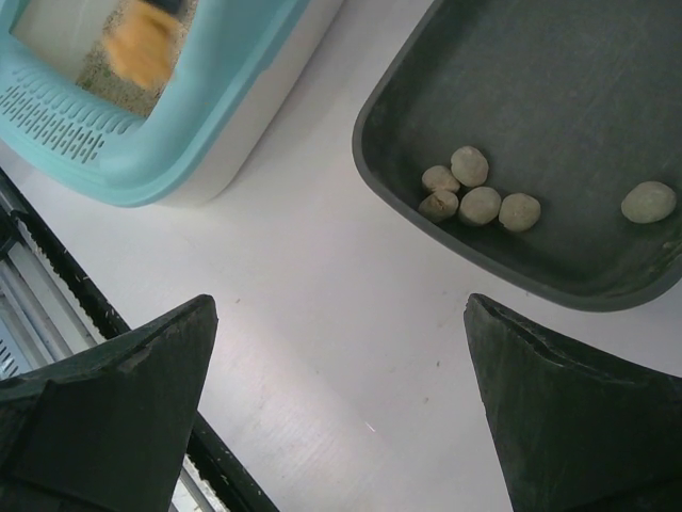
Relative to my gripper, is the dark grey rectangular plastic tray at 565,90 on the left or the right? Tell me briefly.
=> Right, I think.
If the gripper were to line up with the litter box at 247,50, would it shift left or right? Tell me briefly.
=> Pretty sure it's left.
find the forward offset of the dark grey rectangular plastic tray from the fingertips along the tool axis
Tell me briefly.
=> Roughly 25.4 centimeters ahead of the tips.
